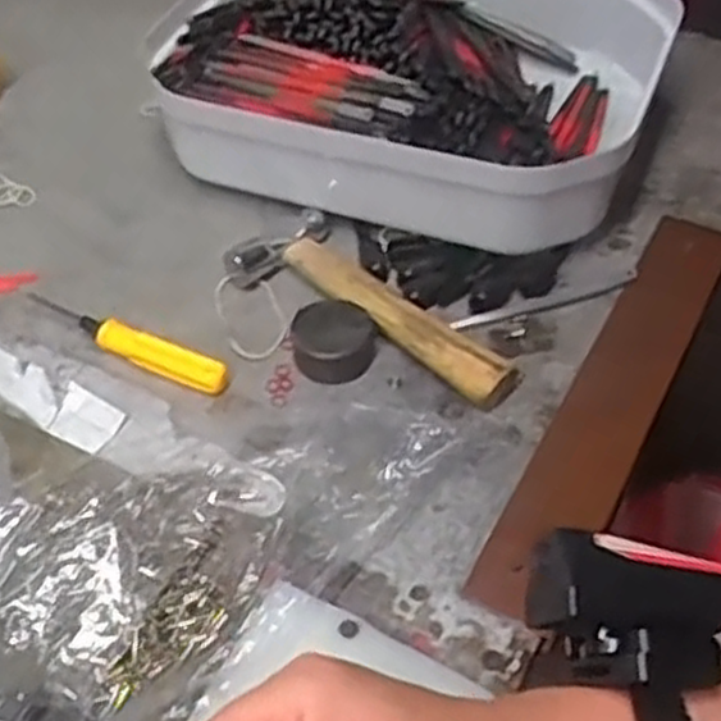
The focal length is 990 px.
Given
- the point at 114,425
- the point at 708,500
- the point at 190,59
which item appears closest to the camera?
the point at 114,425

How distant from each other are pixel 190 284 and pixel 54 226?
0.322 feet

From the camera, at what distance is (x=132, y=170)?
581 millimetres

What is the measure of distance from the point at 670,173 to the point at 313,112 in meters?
0.208

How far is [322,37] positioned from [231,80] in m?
0.063

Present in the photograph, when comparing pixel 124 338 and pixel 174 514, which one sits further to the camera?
pixel 124 338

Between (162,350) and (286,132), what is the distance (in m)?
0.128

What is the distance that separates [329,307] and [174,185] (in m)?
0.149

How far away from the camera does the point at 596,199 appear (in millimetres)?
485

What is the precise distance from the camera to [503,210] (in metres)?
0.483

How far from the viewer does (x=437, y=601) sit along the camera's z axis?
1.288ft

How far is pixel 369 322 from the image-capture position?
469 mm

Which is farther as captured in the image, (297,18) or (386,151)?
(297,18)

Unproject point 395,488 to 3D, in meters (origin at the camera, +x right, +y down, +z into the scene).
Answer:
(0.014, 0.054, 0.420)

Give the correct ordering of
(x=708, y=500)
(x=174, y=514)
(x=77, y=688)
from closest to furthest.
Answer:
(x=77, y=688) → (x=174, y=514) → (x=708, y=500)

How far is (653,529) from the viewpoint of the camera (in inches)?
37.88

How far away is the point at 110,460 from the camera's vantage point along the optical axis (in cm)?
43.9

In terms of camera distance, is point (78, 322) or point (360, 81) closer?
point (78, 322)

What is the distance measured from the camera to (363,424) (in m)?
0.446

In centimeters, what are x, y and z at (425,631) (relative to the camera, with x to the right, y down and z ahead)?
(2.5, 10.5, 38.4)

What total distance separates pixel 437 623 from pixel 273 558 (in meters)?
0.070

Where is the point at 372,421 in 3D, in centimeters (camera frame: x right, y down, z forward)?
(0.5, 2.8, 44.7)

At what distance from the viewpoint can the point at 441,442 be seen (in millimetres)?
424
